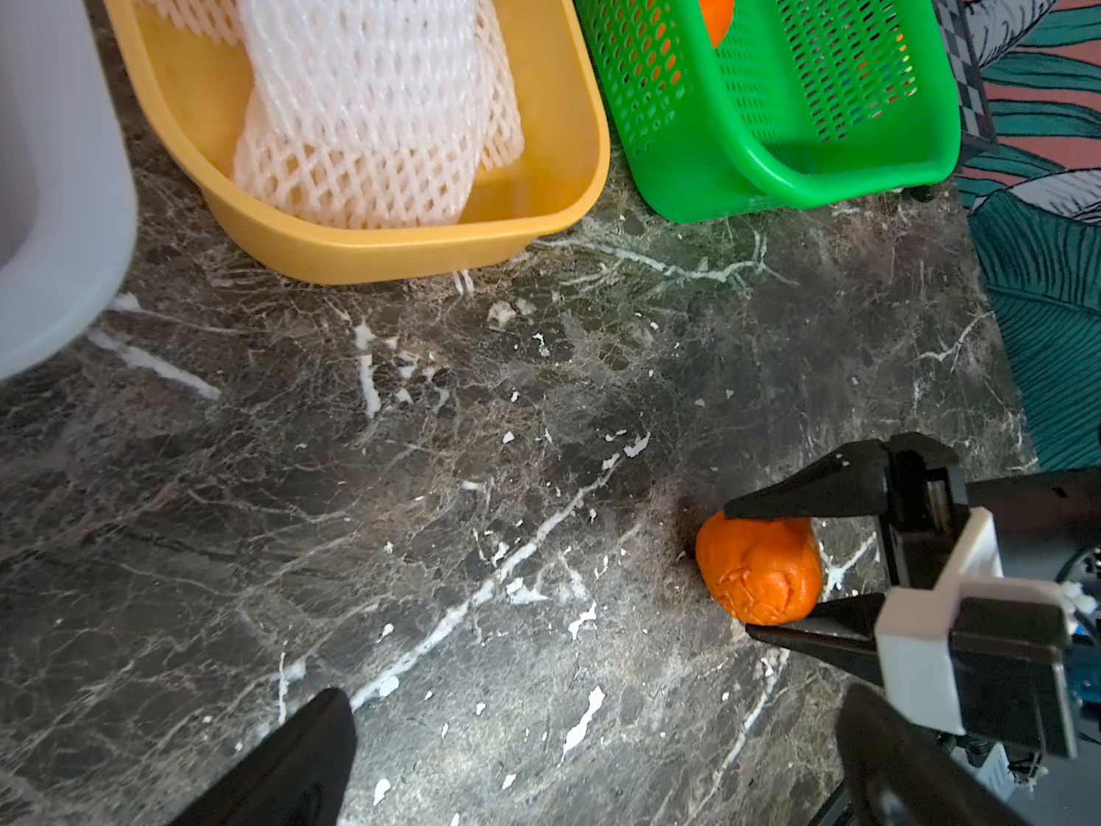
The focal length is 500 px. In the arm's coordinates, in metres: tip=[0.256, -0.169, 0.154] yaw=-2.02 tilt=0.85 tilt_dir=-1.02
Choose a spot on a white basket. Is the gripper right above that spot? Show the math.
White basket: pixel (4, 112)
Spot straight below the gripper: (417, 623)
Gap right in the picture ≈ -0.108 m
Gap up in the picture ≈ 0.108 m
Picture right, in the arm's axes = (cos(yaw), sin(yaw)) = (cos(-2.02), sin(-2.02)) = (-0.434, -0.901)
Picture up, in the arm's axes = (-sin(yaw), cos(yaw)) = (0.901, -0.434)
Move = gap right × picture right + gap up × picture up = -0.108 × (-0.434, -0.901) + 0.108 × (0.901, -0.434) = (0.144, 0.050) m
Goal = tip + move = (0.256, -0.169) + (0.144, 0.050) = (0.400, -0.119) m
Length of the move = √(0.144² + 0.050²) = 0.152 m
Lined up (within 0.02 m)? 0.152 ≥ 0.02, so no
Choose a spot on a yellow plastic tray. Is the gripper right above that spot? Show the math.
Yellow plastic tray: pixel (191, 78)
Spot straight below the gripper: (417, 623)
Gap right in the picture ≈ -0.100 m
Gap up in the picture ≈ 0.197 m
Picture right, in the arm's axes = (cos(yaw), sin(yaw)) = (cos(-2.02), sin(-2.02)) = (-0.434, -0.901)
Picture up, in the arm's axes = (-sin(yaw), cos(yaw)) = (0.901, -0.434)
Move = gap right × picture right + gap up × picture up = -0.100 × (-0.434, -0.901) + 0.197 × (0.901, -0.434) = (0.221, 0.005) m
Goal = tip + move = (0.256, -0.169) + (0.221, 0.005) = (0.477, -0.164) m
Length of the move = √(0.221² + 0.005²) = 0.221 m
Lined up (within 0.02 m)? 0.221 ≥ 0.02, so no
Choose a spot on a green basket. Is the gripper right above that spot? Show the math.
Green basket: pixel (807, 115)
Spot straight below the gripper: (417, 623)
Gap right in the picture ≈ 0.272 m
Gap up in the picture ≈ 0.343 m
Picture right, in the arm's axes = (cos(yaw), sin(yaw)) = (cos(-2.02), sin(-2.02)) = (-0.434, -0.901)
Picture up, in the arm's axes = (-sin(yaw), cos(yaw)) = (0.901, -0.434)
Move = gap right × picture right + gap up × picture up = 0.272 × (-0.434, -0.901) + 0.343 × (0.901, -0.434) = (0.191, -0.394) m
Goal = tip + move = (0.256, -0.169) + (0.191, -0.394) = (0.447, -0.563) m
Length of the move = √(0.191² + (-0.394)²) = 0.438 m
Lined up (within 0.02 m)? 0.438 ≥ 0.02, so no
